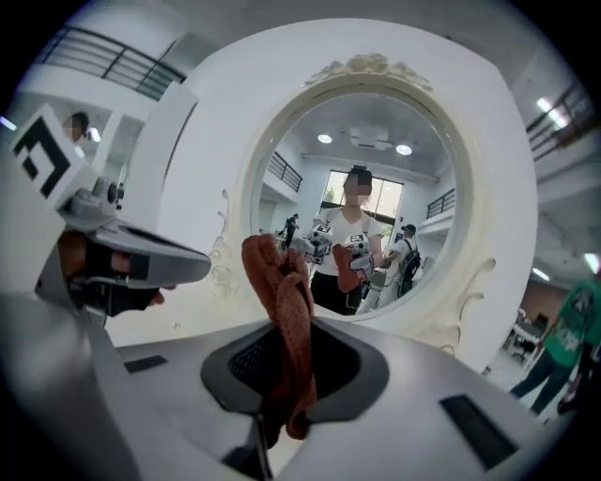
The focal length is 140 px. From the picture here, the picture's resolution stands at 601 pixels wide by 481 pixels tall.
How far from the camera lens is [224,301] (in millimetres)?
358

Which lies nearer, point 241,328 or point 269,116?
point 241,328

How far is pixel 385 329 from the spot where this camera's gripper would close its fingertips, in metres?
0.202

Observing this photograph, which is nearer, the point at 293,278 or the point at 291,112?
the point at 293,278

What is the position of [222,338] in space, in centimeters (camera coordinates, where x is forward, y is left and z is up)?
(6.1, 4.1, -5.1)

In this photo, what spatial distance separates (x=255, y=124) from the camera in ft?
1.075

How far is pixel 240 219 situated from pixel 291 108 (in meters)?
0.314

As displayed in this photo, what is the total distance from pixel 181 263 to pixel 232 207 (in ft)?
0.913

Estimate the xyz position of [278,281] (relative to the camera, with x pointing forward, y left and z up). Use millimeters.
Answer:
(98, 16, -28)

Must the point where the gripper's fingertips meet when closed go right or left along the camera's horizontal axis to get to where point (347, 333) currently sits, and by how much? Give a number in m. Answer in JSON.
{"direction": "right", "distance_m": 0.034}

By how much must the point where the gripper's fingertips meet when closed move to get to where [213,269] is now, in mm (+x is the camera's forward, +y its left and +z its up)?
(263, 244, -27)

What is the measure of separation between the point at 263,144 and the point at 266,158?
3.7 cm

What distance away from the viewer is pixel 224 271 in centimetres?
35.0

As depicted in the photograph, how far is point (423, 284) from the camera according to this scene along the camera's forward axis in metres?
0.195

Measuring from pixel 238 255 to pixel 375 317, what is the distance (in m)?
0.320

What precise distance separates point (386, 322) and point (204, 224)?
1.779 feet

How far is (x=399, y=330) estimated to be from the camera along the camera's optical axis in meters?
0.185

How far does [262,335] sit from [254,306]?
10.77 inches

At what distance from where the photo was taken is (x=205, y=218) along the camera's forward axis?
0.410 meters

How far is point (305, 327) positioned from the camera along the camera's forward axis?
85mm

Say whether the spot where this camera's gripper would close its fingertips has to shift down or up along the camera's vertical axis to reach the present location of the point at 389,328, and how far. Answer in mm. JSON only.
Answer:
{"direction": "down", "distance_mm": 94}

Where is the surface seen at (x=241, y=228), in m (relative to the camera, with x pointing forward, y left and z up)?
(0.325, 0.141, 0.031)

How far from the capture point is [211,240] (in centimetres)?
38.5

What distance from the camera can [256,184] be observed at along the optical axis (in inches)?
13.47

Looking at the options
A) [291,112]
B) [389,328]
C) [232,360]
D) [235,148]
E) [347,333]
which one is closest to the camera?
[232,360]

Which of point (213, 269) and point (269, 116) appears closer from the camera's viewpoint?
point (269, 116)

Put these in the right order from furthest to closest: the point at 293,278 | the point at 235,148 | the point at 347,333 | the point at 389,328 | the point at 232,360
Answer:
the point at 235,148
the point at 389,328
the point at 293,278
the point at 347,333
the point at 232,360
